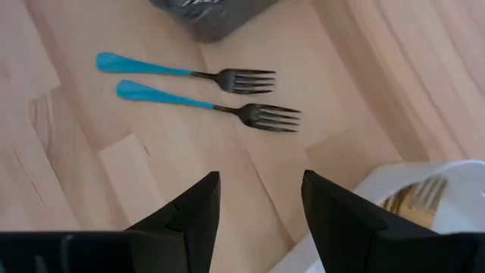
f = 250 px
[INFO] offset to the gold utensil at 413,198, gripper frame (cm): right 12.5, then down 5.7, then forward 6.8
